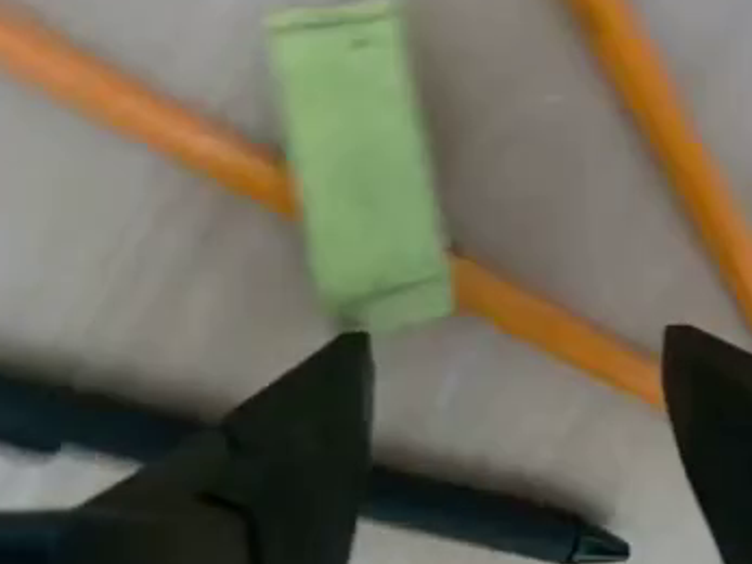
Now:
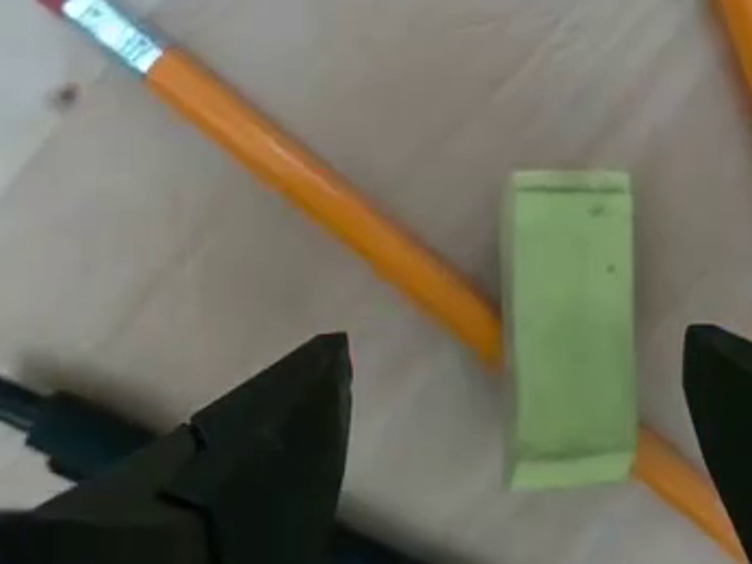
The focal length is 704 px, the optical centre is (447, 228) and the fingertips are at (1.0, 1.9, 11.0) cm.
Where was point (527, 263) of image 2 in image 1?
[301, 105]
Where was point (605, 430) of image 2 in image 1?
[415, 262]
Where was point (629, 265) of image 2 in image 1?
[410, 92]
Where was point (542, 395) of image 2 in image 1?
[341, 236]
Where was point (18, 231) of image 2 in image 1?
out of view
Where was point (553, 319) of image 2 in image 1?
[340, 157]
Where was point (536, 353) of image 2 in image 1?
[328, 195]
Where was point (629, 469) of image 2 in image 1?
[452, 300]
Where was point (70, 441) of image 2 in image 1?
out of view
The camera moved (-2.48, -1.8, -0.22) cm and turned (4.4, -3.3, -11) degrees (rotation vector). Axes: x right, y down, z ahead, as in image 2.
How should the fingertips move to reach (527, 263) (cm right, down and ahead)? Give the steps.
Same point in image 1: (301, 105)
Lens distortion: small
With the camera's turn undone = (301, 105) rotated by (-4.4, 3.3, 11) degrees = (364, 140)
Parallax in x = 364 − 527 = -163 px
Pixels from centre = 364 − 447 = -83 px
Depth = (focal length × move right − pixels from centre × move ahead) / parallax = (704 × (-2.48) − (-83) × (-0.22)) / (-163) = (-1745.92 − 18.26) / (-163) = -1764.18 / (-163) = 10.8 cm
Right of the camera = (x − centre x) × depth / focal length = (527 − 447) × 10.8 / 704 = 1.2 cm
Down from the camera = (y − centre y) × depth / focal length = (263 − 228) × 10.8 / 704 = 0.5 cm
From the fingertips = (right, down, depth) − fingertips = (1.2, 0.5, 10.8) − (1.0, 1.9, 11.0) = (0.2, -1.4, -0.2) cm
Would the fingertips close on that exact spot? maybe
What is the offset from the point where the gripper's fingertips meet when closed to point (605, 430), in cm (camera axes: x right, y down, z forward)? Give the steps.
Same point in image 1: (415, 262)
Lens distortion: small
With the camera's turn undone = (415, 262) rotated by (-4.4, 3.3, 11) degrees = (444, 313)
Parallax in x = 444 − 605 = -161 px
Pixels from centre = 444 − 447 = -3 px
Depth = (focal length × move right − pixels from centre × move ahead) / parallax = (704 × (-2.48) − (-3) × (-0.22)) / (-161) = (-1745.92 − 0.66) / (-161) = -1746.58 / (-161) = 10.8 cm
Right of the camera = (x − centre x) × depth / focal length = (605 − 447) × 10.8 / 704 = 2.4 cm
Down from the camera = (y − centre y) × depth / focal length = (430 − 228) × 10.8 / 704 = 3.1 cm
From the fingertips = (right, down, depth) − fingertips = (2.4, 3.1, 10.8) − (1.0, 1.9, 11.0) = (1.4, 1.2, -0.2) cm
Would the fingertips close on that exact spot? maybe
